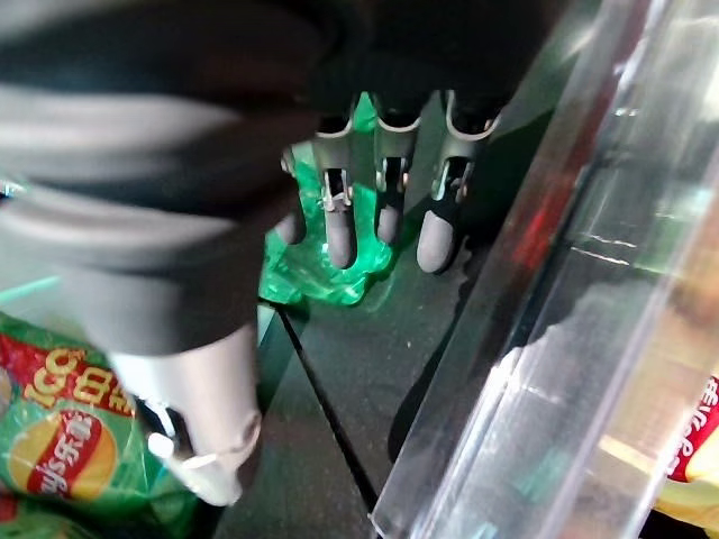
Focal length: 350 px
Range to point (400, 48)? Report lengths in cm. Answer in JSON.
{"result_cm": 6.4}
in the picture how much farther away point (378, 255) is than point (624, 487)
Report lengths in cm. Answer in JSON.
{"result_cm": 12.3}
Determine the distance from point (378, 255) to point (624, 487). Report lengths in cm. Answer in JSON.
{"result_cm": 14.7}
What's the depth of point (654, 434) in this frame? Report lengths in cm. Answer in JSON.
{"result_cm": 8.4}
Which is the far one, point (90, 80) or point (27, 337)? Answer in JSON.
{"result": "point (27, 337)"}
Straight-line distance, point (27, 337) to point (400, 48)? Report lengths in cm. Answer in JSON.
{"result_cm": 33.2}
